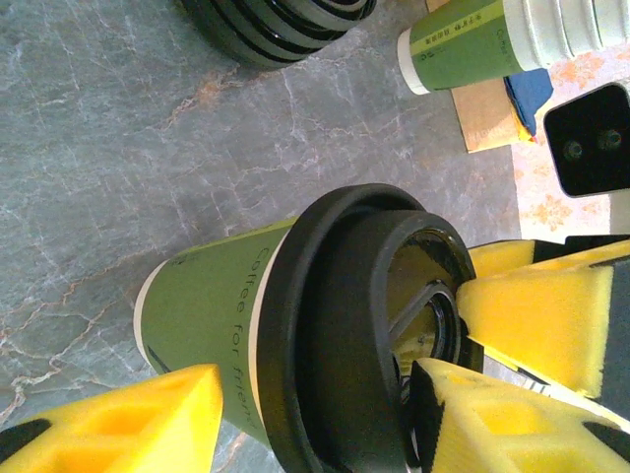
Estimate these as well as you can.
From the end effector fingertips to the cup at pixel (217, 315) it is 33 mm.
